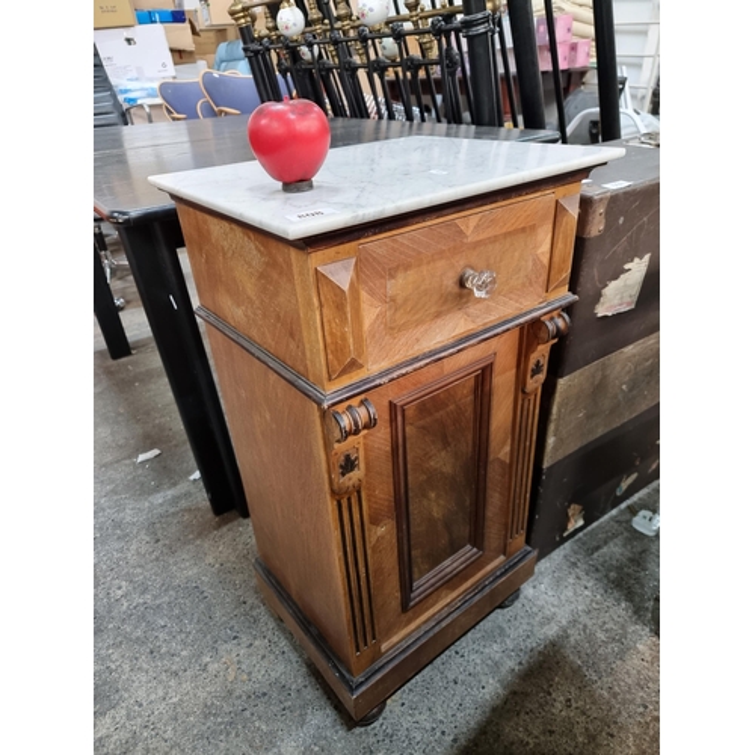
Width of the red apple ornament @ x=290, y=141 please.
4.4 inches.
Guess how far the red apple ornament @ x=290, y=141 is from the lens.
35.2 inches.
